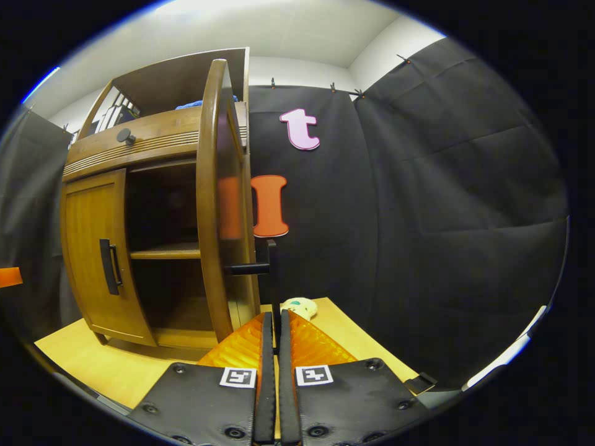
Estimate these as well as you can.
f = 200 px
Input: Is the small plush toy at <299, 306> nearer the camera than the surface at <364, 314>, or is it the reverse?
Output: the small plush toy at <299, 306>
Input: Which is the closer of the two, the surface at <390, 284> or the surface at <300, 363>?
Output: the surface at <300, 363>
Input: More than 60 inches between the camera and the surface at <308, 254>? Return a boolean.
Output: false
